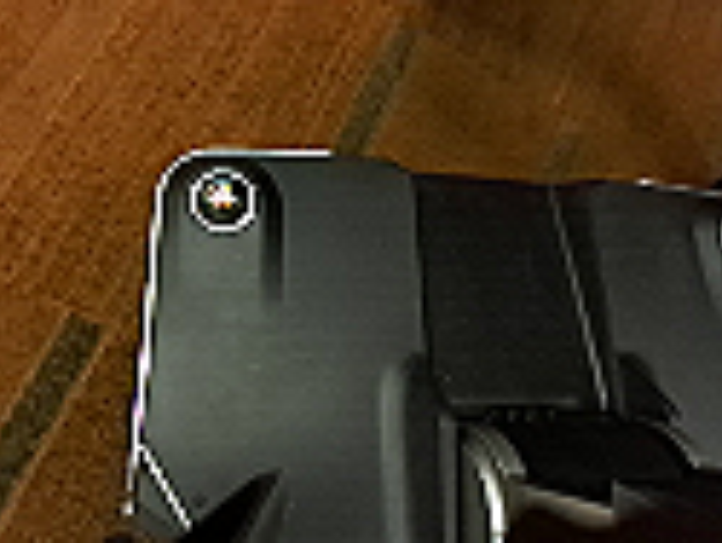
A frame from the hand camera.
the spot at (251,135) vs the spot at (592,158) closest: spot at (251,135)
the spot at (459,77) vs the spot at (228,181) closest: spot at (228,181)
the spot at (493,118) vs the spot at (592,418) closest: spot at (592,418)
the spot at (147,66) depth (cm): 72.0
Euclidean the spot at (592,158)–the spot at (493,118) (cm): 18.8
